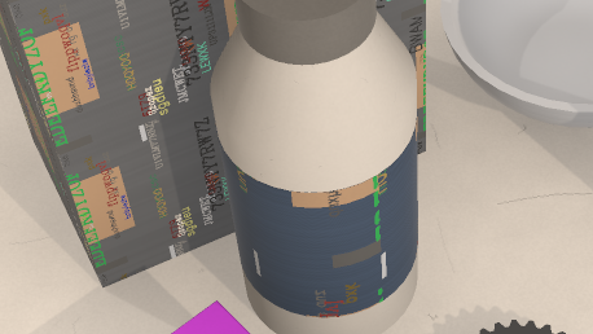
- foreground pick, the bowl at pixel (x=581, y=18) vs the spot at (x=136, y=127): spot at (x=136, y=127)
- closest between the spot at (x=174, y=166) and the bottle at pixel (x=319, y=139): bottle at pixel (x=319, y=139)
- the bottle at pixel (x=319, y=139) → the bowl at pixel (x=581, y=18) length (inches): 6.2
- the spot at (x=320, y=117) observed depth (inches): 11.4
- the spot at (x=254, y=128) camera depth (inches): 11.6
- spatial distance the spot at (x=501, y=154) to the spot at (x=303, y=187) (inches): 4.2
